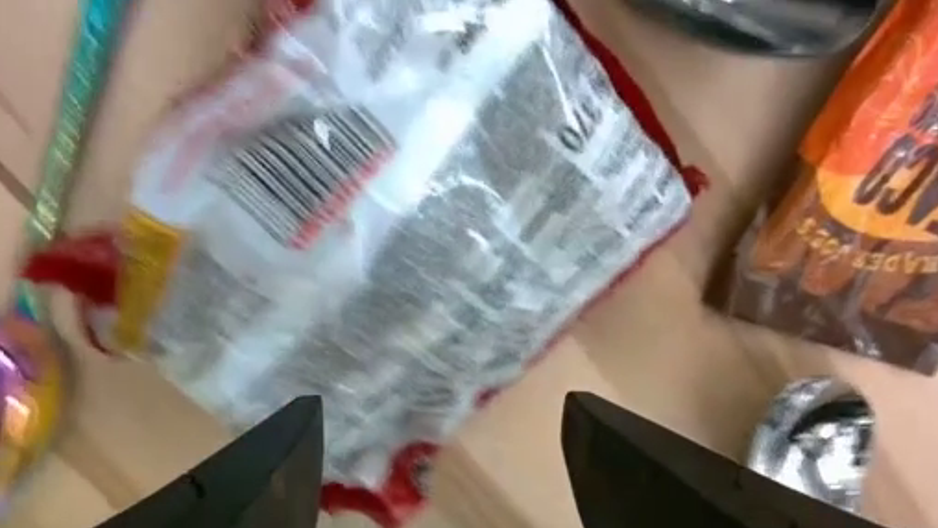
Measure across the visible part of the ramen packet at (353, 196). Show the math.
Real size ≈ 8.4 cm
Edge pixels: (224, 77), (531, 360)
Apparent size = sqrt((531 - 224)^2 + (360 - 77)^2) = 418 px
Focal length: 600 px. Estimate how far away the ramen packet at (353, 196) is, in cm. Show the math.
Distance = focal length * real size / apparent size = 600 * 8.4 / 418 = 12.1 cm
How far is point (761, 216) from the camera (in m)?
0.157
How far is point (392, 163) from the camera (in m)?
0.113
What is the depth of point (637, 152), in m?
0.128
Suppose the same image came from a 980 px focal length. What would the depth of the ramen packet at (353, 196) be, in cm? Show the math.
Distance = focal length * real size / apparent size = 980 * 8.4 / 418 = 19.7 cm
